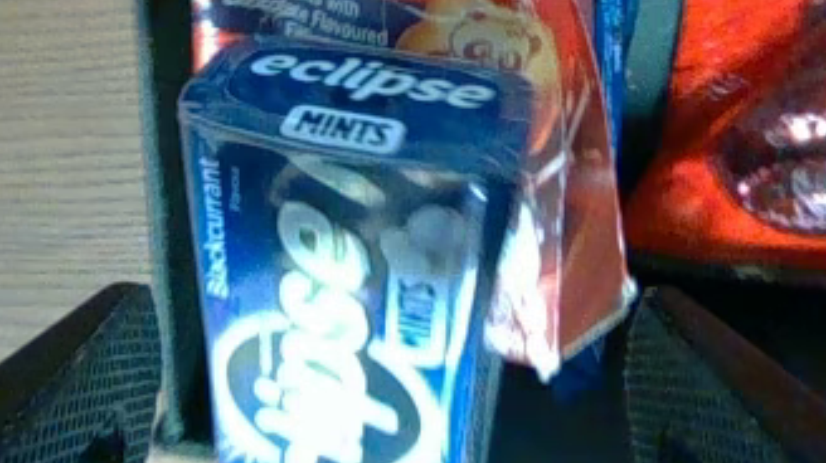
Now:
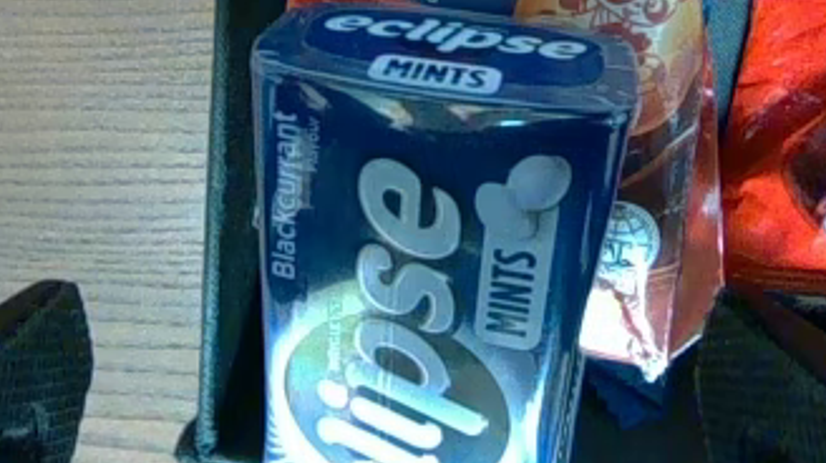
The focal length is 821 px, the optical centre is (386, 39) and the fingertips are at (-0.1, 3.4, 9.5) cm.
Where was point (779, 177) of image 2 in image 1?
[705, 160]
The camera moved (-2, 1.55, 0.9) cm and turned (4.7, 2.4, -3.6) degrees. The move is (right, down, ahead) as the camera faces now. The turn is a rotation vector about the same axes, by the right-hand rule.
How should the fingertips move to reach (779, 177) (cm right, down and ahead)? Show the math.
Same point in image 1: (705, 160)
Lens distortion: small
With the camera's turn undone = (705, 160) rotated by (-4.7, -2.4, 3.6) degrees = (661, 246)
Parallax in x = 661 - 779 = -118 px
Pixels from centre = 661 - 386 = 275 px
Depth = (focal length × move right - pixels from centre × move ahead) / parallax = (821 × (-2) - 275 × 0.9) / (-118) = (-1642 - 247.5) / (-118) = -1889.5 / (-118) = 16.0 cm
Right of the camera = (x - centre x) × depth / focal length = (779 - 386) × 16.0 / 821 = 7.7 cm
Down from the camera = (y - centre y) × depth / focal length = (177 - 39) × 16.0 / 821 = 2.7 cm
From the fingertips = (right, down, depth) - fingertips = (7.7, 2.7, 16.0) - (-0.1, 3.4, 9.5) = (7.8, -0.7, 6.5) cm
Is that point where the fingertips would close? no
